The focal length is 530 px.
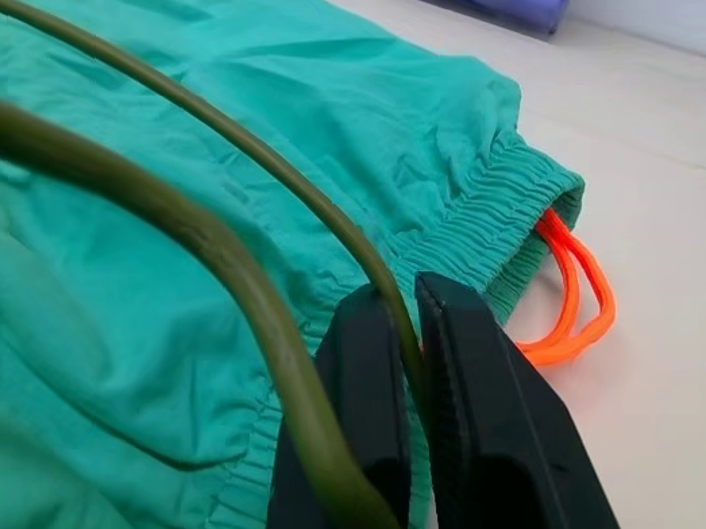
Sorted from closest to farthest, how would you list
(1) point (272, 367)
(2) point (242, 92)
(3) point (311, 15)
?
(1) point (272, 367) < (2) point (242, 92) < (3) point (311, 15)

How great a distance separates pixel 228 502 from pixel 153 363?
0.03 m

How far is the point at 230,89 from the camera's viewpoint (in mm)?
200

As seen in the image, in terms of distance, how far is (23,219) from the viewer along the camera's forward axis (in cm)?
12.7

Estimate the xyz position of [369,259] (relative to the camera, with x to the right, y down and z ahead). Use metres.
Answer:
(0.003, -0.001, 0.092)

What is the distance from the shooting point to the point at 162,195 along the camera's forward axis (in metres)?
0.06

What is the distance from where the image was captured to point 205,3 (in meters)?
0.29

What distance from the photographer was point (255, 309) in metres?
0.06

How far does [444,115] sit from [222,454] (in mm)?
147

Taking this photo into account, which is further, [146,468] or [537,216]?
[537,216]

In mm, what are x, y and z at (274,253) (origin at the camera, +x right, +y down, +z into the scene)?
(-19, -3, 128)

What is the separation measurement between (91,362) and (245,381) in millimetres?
29

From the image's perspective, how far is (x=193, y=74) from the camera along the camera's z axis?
0.671 ft

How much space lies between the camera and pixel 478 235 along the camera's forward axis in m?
0.15

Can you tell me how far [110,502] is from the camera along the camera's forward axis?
8.3 centimetres

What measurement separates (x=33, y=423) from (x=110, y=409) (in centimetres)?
1.3

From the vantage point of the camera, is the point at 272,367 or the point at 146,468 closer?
the point at 272,367

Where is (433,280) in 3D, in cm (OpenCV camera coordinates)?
(1.3, 0.3, 8.9)

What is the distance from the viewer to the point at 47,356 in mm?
99

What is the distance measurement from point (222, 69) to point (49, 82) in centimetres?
6.2

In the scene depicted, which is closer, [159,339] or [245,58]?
[159,339]

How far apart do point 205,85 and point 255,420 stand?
145mm

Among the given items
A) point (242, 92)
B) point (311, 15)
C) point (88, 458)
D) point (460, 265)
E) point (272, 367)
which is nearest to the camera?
point (272, 367)
